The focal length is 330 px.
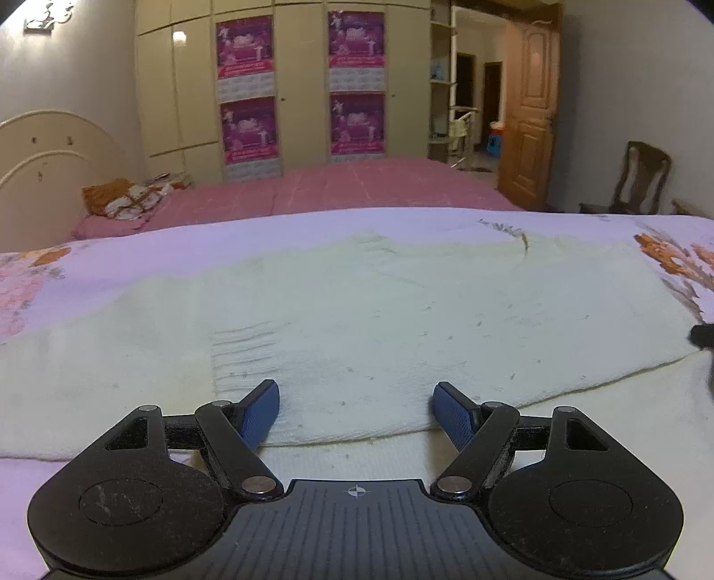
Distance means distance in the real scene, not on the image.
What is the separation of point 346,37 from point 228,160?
1.20 m

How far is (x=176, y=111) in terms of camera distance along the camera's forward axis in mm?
1745

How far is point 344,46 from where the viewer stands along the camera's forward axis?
68.25 inches

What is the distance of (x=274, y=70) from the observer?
1.75m

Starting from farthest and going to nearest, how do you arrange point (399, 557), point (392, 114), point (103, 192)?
point (392, 114) > point (103, 192) > point (399, 557)

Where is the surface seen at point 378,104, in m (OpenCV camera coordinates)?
(0.121, -1.446, 2.020)

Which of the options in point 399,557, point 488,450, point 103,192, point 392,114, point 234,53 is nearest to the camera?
point 399,557

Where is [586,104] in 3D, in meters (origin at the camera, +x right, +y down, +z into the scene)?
(1.831, -1.680, 1.859)

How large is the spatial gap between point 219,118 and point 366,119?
102.9cm

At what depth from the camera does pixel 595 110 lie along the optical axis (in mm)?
1785

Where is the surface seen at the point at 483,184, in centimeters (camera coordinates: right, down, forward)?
(56.2, -57.9, 137.9)

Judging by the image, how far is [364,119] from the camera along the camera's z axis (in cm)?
207.1

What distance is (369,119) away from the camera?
81.73 inches

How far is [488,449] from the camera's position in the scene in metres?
0.07

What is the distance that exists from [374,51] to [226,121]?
1.12 m

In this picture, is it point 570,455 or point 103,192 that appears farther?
point 103,192

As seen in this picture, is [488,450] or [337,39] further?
[337,39]

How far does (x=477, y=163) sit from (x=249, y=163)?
11.689 ft

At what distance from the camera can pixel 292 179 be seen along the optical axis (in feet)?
4.76

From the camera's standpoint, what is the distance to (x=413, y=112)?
6.878 feet

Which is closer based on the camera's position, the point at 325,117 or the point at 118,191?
the point at 118,191

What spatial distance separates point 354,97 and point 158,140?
1.42 m

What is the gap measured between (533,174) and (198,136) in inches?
109.28
